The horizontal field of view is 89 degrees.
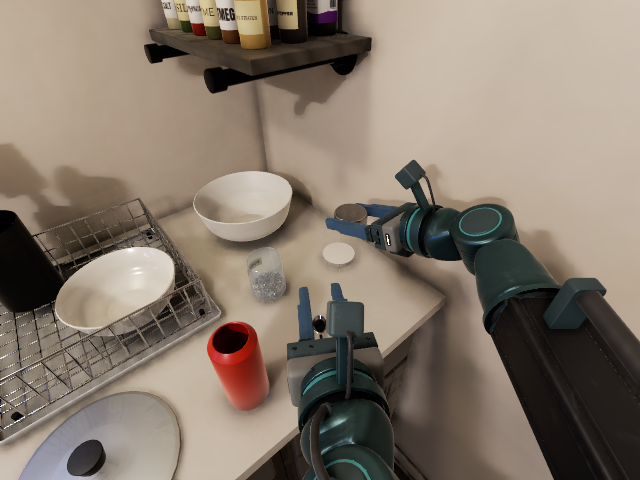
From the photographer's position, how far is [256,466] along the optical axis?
0.469 meters

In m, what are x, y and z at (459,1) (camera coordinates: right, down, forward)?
(0.182, -0.311, 0.427)

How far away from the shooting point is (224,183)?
0.888 metres

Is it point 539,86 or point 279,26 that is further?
point 279,26

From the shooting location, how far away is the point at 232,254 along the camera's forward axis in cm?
79.2

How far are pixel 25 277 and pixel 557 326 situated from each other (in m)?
0.815

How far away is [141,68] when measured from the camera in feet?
2.350

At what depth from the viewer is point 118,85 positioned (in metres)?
0.705

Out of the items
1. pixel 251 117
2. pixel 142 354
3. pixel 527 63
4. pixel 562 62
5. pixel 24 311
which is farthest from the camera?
pixel 251 117

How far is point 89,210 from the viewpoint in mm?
788

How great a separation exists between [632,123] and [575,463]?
348mm

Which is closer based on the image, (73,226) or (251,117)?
(73,226)

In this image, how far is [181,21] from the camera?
2.074 ft

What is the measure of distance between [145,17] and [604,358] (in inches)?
35.44

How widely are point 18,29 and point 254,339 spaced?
0.681 metres

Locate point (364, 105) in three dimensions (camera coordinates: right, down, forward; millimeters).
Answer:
(85, -258, 629)

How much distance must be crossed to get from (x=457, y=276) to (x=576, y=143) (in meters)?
0.305

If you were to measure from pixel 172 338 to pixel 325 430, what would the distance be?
0.488 metres

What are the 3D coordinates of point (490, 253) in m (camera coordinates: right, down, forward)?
(0.166, 0.013, 0.319)

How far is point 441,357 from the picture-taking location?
77.9 centimetres

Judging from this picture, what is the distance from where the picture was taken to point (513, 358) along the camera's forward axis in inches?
10.58

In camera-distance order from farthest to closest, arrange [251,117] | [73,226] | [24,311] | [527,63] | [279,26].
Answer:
[251,117] > [73,226] > [24,311] > [279,26] > [527,63]

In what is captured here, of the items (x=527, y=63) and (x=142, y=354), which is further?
(x=142, y=354)
